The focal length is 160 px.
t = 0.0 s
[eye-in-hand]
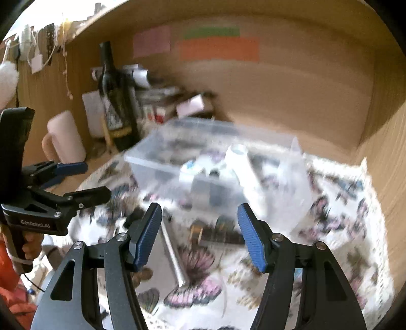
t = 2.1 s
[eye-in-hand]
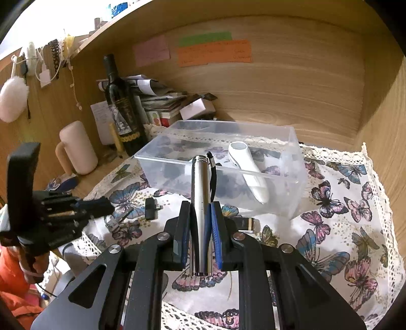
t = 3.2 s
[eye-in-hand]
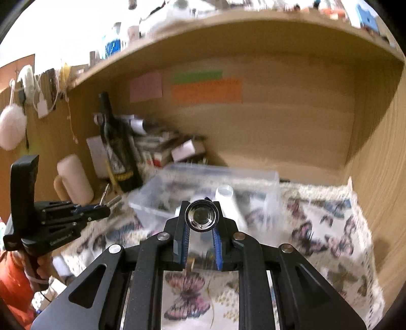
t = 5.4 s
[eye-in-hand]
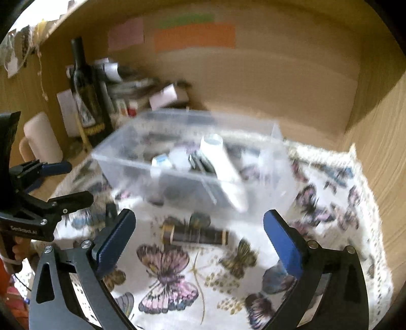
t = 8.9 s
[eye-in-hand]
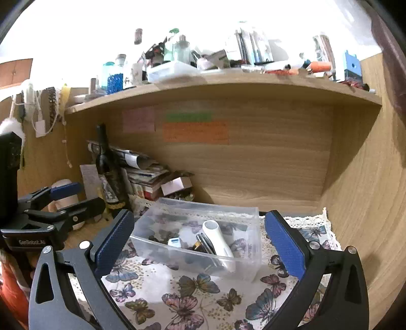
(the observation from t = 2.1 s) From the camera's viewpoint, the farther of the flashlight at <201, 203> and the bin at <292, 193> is the bin.
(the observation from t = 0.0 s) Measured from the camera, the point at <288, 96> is 30.0 centimetres away.
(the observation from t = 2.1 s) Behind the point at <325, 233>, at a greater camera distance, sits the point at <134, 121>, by 21.2 centimetres.
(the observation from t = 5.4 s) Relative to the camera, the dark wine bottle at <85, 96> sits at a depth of 24.6 centimetres.
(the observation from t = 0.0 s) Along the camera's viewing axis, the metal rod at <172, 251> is 16.9 centimetres out.
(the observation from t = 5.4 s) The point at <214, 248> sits 16.3 centimetres from the camera.
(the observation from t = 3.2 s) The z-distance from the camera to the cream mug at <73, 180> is 34.7 centimetres.
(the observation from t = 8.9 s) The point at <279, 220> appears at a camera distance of 9.1 centimetres.
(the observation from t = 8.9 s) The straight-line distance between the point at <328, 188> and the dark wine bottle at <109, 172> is 61.5 centimetres.
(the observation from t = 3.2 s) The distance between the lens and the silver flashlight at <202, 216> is 8.9 centimetres.
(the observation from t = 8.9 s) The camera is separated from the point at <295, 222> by 35.8 centimetres.
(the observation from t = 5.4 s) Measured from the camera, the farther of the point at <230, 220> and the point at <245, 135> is the point at <245, 135>.
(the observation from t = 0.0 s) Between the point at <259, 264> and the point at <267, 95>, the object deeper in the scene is the point at <267, 95>.
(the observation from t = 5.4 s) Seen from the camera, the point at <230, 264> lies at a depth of 14.7 centimetres.
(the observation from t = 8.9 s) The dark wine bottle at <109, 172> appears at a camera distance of 37.2 centimetres.
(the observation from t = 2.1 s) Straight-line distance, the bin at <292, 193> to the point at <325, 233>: 9.1 centimetres.
